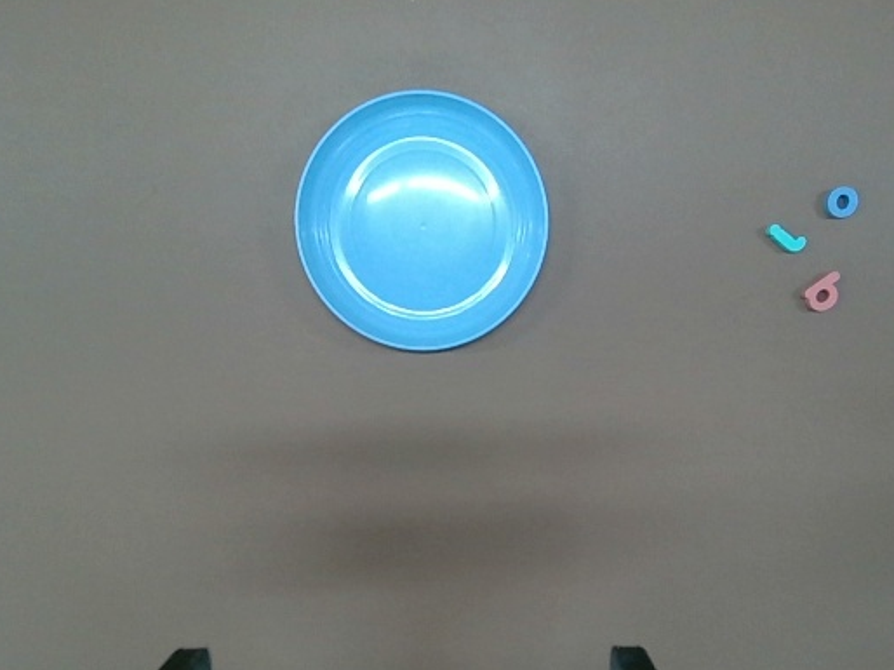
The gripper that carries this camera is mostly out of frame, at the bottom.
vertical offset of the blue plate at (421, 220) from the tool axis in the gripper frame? up by 17.9 cm
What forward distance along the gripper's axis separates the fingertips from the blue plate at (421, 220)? 39.9 cm
